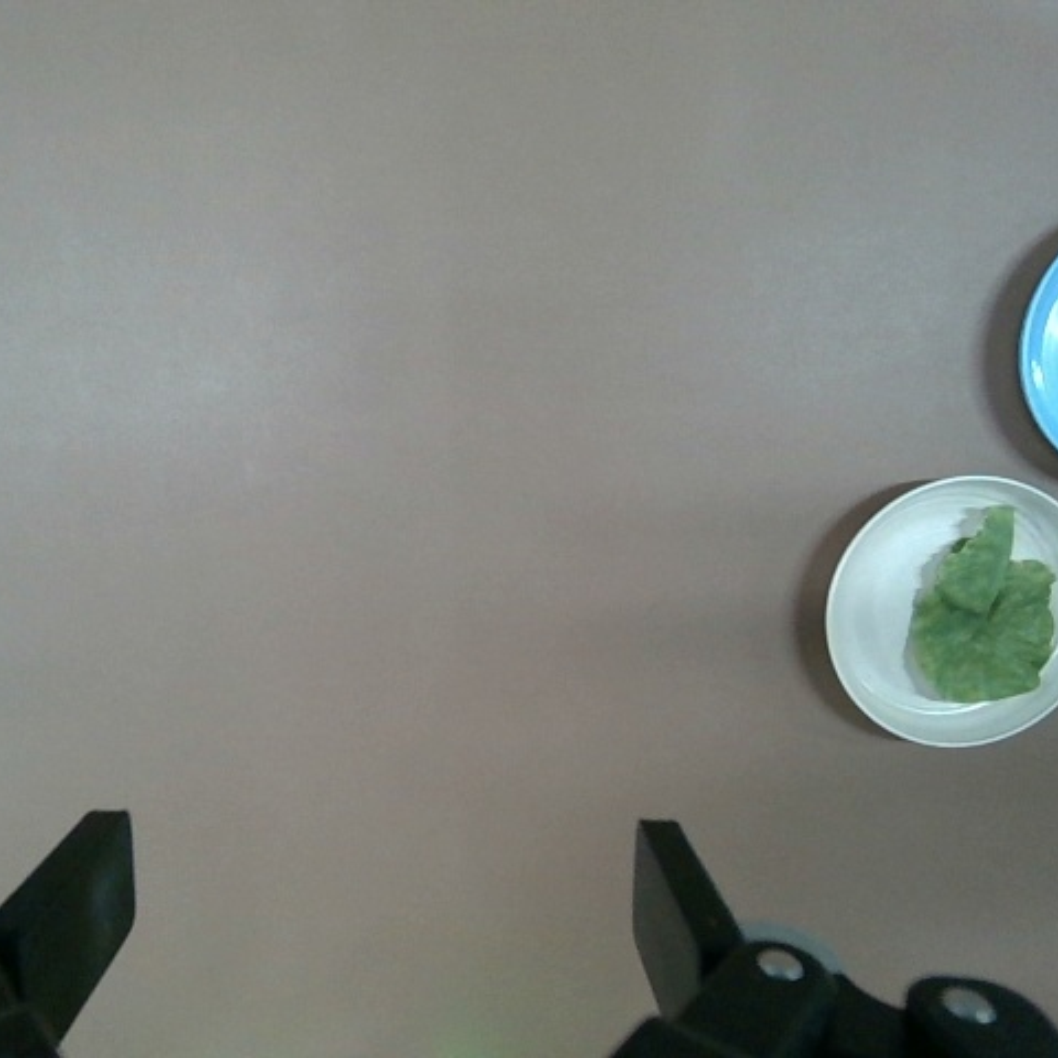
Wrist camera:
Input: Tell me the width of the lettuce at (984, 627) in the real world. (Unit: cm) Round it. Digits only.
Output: 9
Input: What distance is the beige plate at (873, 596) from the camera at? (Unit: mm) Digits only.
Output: 617
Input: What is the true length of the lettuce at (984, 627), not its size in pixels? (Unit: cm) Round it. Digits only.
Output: 13
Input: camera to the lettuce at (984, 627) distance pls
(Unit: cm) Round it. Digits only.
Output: 61
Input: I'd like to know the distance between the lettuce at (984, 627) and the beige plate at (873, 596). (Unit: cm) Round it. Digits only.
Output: 8
